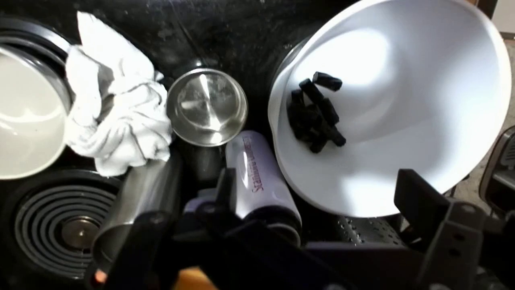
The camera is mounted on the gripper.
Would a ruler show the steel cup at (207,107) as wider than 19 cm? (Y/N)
N
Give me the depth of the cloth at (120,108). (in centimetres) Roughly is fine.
The camera is 34 cm from the cloth at (120,108).
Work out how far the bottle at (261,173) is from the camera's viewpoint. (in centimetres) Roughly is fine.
About 33 cm.
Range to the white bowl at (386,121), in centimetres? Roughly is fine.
The white bowl at (386,121) sits about 45 cm away.
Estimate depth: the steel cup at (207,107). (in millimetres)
Looks like 424 mm.
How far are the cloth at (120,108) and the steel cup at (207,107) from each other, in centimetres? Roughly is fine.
Best guess: 12 cm.
